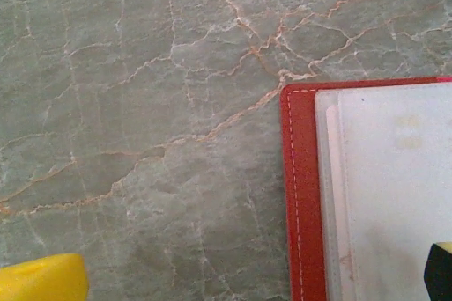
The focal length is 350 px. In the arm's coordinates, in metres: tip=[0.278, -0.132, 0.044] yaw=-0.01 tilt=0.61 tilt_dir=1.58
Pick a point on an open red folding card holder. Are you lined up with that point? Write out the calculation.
Open red folding card holder: pixel (300, 213)
Spot straight below the gripper: (257, 242)
Error right in the picture ≈ 0.017 m
Error up in the picture ≈ 0.010 m
Picture right, in the arm's axes = (cos(yaw), sin(yaw)) = (cos(-0.01), sin(-0.01)) = (1.000, -0.010)
Picture up, in the arm's axes = (-sin(yaw), cos(yaw)) = (0.010, 1.000)
Move = error right × picture right + error up × picture up = 0.017 × (1.000, -0.010) + 0.010 × (0.010, 1.000) = (0.017, 0.010) m
Goal = tip + move = (0.278, -0.132) + (0.017, 0.010) = (0.295, -0.122) m
Distance to move = √(0.017² + 0.010²) = 0.01972 m
Lined up (within 0.02 m)? 0.01972 < 0.02, so yes
